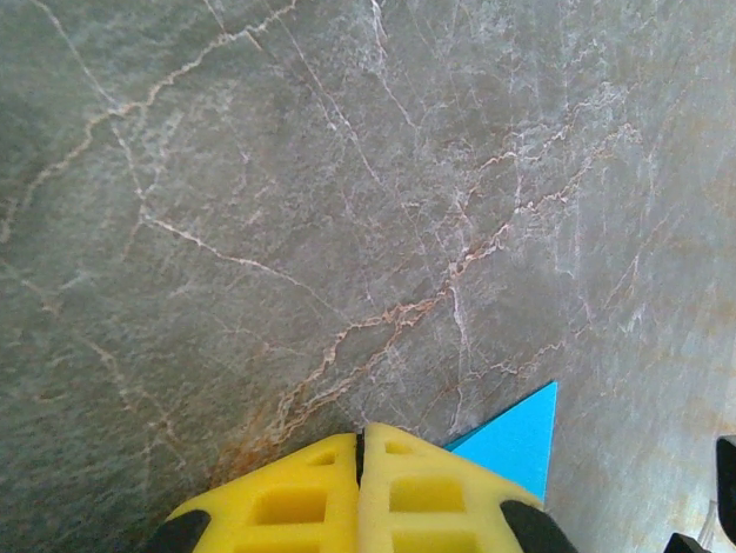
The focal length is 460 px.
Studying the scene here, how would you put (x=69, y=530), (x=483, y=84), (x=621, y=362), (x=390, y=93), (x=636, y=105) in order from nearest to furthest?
(x=69, y=530)
(x=390, y=93)
(x=483, y=84)
(x=636, y=105)
(x=621, y=362)

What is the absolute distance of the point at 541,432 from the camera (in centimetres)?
15.9

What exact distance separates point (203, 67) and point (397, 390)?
7.2cm

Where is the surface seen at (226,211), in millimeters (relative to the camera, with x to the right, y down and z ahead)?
(-21, -10, 68)

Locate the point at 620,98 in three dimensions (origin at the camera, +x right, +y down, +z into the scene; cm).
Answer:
(9.2, -6.5, 16.9)

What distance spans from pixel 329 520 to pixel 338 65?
0.231 ft

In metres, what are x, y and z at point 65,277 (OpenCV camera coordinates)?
(-0.036, 0.000, 0.055)

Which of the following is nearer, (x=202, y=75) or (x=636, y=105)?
(x=202, y=75)

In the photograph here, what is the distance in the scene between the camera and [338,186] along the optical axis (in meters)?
0.082

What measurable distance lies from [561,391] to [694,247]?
0.188m

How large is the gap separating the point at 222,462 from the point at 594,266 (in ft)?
0.496

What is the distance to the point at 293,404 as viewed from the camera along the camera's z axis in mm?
82

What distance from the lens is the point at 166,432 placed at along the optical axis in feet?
0.217

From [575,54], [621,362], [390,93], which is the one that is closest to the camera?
[390,93]

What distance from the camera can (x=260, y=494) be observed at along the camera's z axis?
0.068 m

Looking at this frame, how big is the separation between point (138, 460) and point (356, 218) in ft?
0.173

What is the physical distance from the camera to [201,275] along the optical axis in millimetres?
67

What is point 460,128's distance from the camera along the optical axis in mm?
105

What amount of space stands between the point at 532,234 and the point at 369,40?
7.7 centimetres

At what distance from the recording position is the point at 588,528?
0.216 m

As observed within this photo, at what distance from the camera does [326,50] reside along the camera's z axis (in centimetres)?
7.6

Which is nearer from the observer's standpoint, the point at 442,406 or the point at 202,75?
the point at 202,75

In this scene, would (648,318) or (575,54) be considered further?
(648,318)
